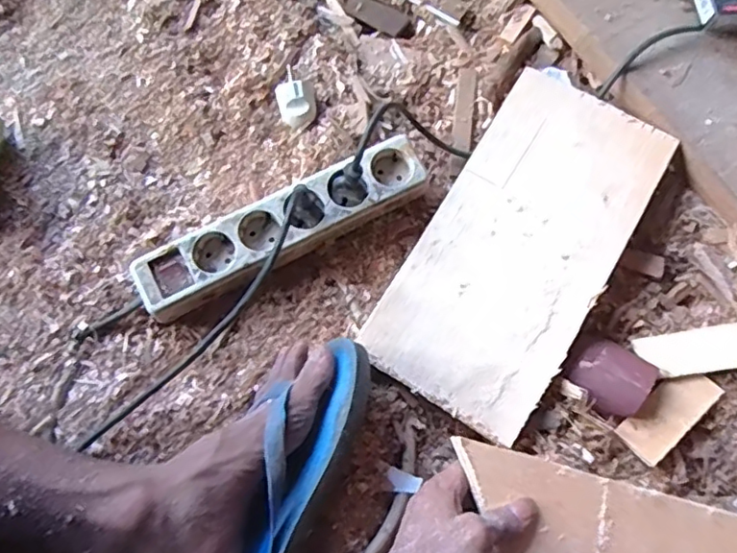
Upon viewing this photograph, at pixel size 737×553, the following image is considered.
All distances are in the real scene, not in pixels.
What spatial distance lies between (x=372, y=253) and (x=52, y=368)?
307 millimetres

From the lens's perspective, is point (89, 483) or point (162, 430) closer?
point (89, 483)

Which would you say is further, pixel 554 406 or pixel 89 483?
pixel 554 406

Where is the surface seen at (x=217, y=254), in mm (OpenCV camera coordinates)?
(-139, -20, 544)

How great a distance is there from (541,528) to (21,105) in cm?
62.7

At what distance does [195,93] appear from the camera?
60.7cm

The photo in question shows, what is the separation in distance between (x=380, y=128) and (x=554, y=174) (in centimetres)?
17.1

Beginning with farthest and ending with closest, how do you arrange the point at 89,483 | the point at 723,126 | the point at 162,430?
the point at 723,126 > the point at 162,430 > the point at 89,483

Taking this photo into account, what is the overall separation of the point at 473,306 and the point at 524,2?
0.334 metres

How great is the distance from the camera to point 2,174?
56.7 centimetres

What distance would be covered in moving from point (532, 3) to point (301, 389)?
0.458 meters

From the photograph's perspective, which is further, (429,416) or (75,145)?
(75,145)

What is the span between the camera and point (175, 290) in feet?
1.697

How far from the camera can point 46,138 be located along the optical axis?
0.593 m

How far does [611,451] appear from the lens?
0.523 m

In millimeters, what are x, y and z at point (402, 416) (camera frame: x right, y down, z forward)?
(28, 120, 521)

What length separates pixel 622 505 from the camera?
1.470 feet

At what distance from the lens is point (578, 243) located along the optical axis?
1.782ft

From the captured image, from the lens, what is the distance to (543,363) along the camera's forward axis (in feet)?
1.695

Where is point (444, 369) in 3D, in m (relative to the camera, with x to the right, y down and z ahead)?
(0.064, 0.079, 0.517)

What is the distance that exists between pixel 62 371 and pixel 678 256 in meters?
0.572

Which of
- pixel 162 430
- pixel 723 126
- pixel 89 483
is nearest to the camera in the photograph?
pixel 89 483

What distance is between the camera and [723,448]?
0.537m
